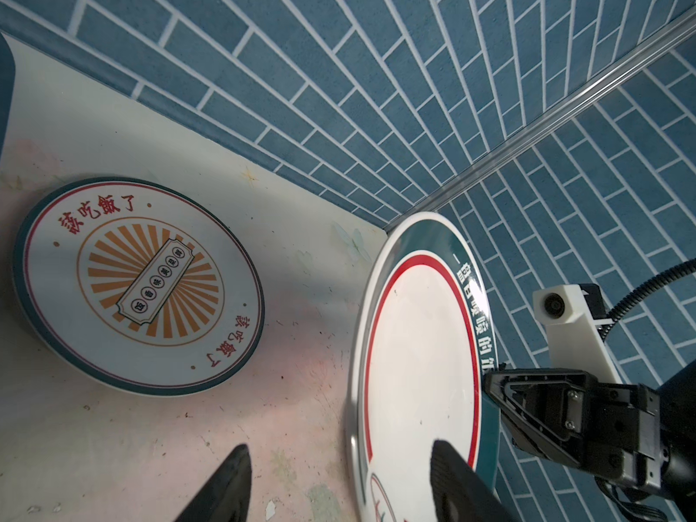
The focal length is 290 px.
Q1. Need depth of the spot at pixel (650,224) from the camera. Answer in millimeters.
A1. 585 mm

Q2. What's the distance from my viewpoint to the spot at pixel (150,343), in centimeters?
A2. 22 cm

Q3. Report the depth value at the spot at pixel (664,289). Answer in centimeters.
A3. 56 cm

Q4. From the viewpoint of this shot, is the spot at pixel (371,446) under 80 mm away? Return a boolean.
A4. False

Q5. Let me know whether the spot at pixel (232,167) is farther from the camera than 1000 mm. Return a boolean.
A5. False

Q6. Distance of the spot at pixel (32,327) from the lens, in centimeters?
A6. 16 cm

